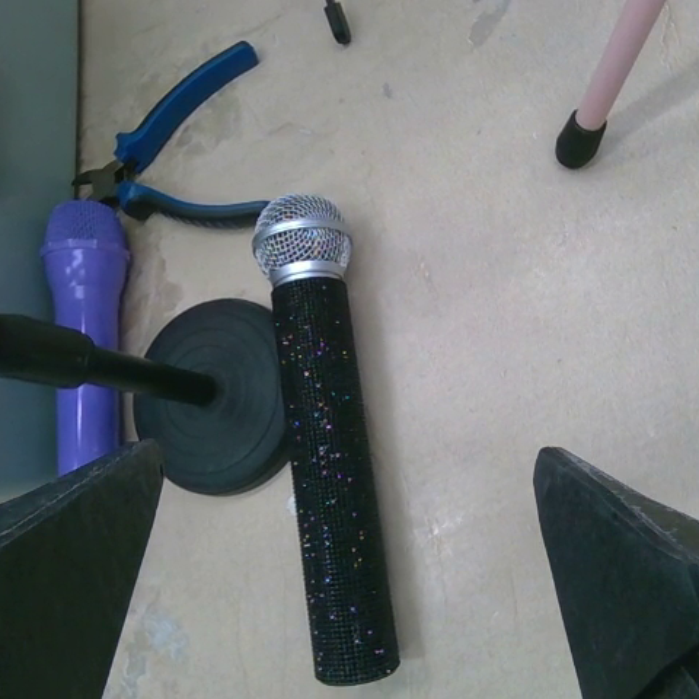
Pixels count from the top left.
Q1. To place a caption next to the purple plastic microphone at x=85, y=251 inside the gap between the purple plastic microphone at x=85, y=251 and the gripper, should it sit to the left or right of the purple plastic microphone at x=85, y=251?
A1. Right

Q2. To slide the round-base mic stand at x=204, y=382 toward the centre of the photo, which side of it should I push, left or right?
A2. Left

Q3. Turn the photo upside down with a half-turn. Is the black-silver microphone at x=303, y=246 then to the left or right of the purple plastic microphone at x=85, y=251?
A3. Left

Q4. Would the round-base mic stand at x=204, y=382 be on the right or left hand side of a person looking over the camera's shoulder?
A4. Left

